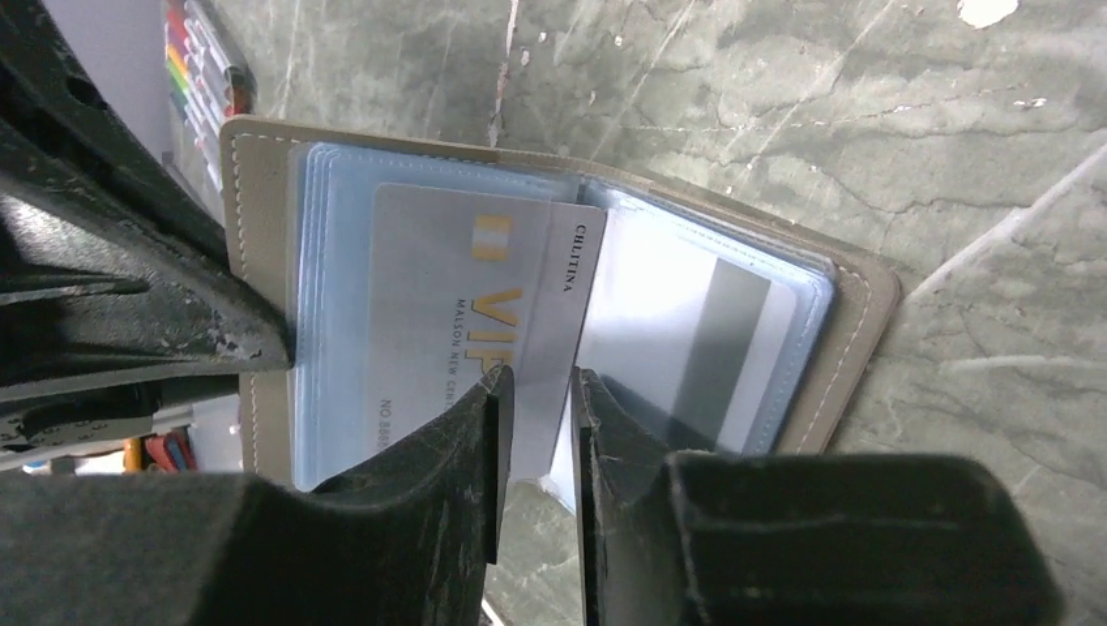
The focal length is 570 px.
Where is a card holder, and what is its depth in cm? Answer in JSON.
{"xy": [259, 140], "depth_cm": 11.3}
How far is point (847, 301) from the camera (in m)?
0.106
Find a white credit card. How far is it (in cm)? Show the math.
Location: (482, 260)
Opposite edges: (369, 320), (576, 345)
Apparent size = √((576 − 369)² + (345 − 320)²) = 209 px
Real size ≈ 5.3 cm
Distance from the camera = focal length × real size / apparent size = 570 × 5.3 / 209 = 14.5 cm
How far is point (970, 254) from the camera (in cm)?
9.3
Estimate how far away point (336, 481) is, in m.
0.077
